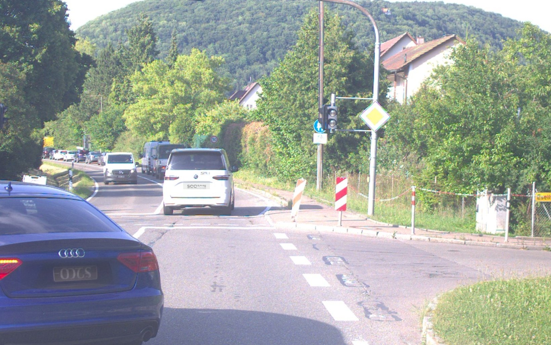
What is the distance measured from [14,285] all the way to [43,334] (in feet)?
1.46

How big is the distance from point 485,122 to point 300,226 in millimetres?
4994

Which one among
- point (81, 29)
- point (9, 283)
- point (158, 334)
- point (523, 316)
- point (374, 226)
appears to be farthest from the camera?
point (81, 29)

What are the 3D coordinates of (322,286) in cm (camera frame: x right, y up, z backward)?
(58, -141, -1437)

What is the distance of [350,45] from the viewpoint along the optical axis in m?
52.9

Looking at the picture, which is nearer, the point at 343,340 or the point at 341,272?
the point at 343,340

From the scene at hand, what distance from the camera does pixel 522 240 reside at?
26.1 metres

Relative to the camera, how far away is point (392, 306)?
1253 centimetres

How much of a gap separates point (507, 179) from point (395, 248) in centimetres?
567

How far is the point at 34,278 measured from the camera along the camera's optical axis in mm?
7520

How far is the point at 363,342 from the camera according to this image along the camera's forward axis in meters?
9.98

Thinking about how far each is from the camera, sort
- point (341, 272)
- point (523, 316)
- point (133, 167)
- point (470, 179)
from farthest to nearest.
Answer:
1. point (133, 167)
2. point (470, 179)
3. point (341, 272)
4. point (523, 316)

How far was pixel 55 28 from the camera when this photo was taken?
7044 cm

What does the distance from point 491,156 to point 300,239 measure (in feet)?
20.1

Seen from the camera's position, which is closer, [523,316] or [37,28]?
[523,316]

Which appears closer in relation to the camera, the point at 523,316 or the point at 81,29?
the point at 523,316

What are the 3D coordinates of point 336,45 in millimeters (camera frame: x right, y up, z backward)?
(2784, 5756, -53039)

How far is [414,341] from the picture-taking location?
10100 millimetres

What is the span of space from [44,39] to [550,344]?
206ft

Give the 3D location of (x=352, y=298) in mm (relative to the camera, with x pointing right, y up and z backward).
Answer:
(870, -1426, -13177)

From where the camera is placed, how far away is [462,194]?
95.1 ft

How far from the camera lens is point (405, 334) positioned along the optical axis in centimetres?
1059

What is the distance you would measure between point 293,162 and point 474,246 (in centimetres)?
3520
